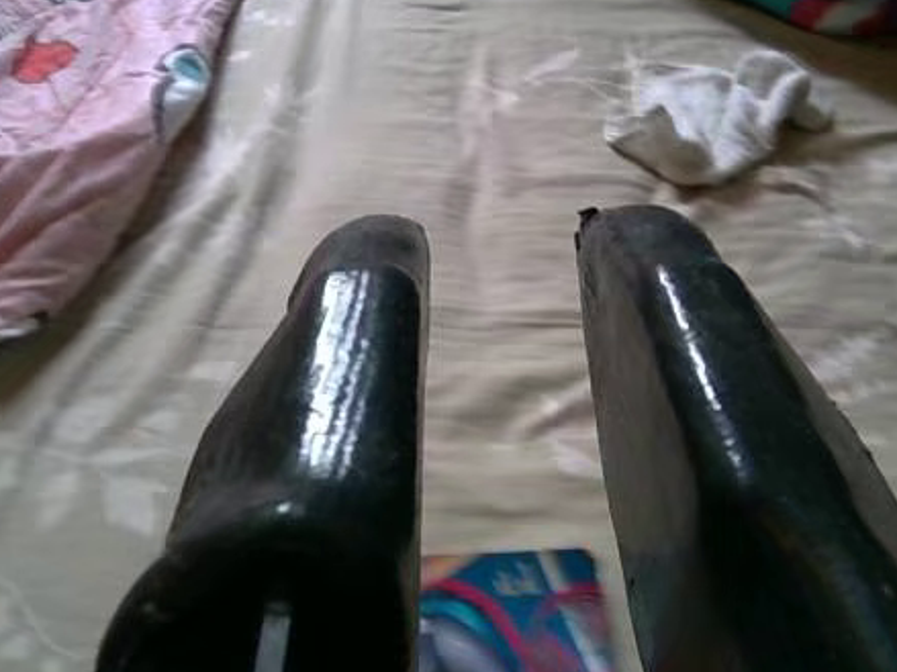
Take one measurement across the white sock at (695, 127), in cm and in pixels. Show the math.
Physical size ≈ 19.1 cm
Endpoints: (612, 148), (818, 96)
Size in the image = √((818 − 612)² + (148 − 96)²) = 212 px
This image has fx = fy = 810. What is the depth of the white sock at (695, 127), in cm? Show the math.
Depth = focal length × physical size / size in the image = 810 × 19.1 / 212 = 73.0 cm
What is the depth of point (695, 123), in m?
0.667
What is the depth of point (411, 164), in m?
0.672
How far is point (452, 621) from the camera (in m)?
0.382
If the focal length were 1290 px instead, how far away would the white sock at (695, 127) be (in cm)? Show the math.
Depth = focal length × physical size / size in the image = 1290 × 19.1 / 212 = 116.2 cm
